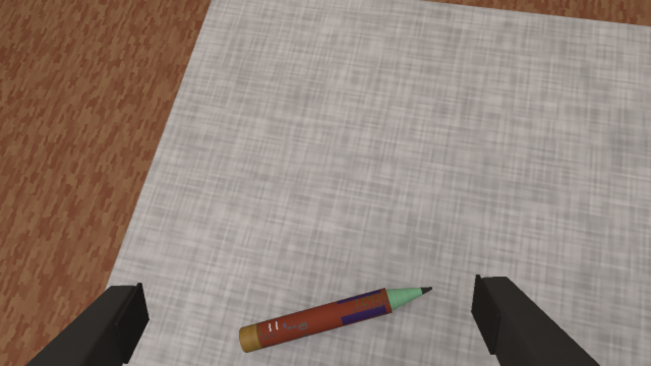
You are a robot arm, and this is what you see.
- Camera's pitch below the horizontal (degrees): 70
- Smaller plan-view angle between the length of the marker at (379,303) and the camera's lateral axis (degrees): 15
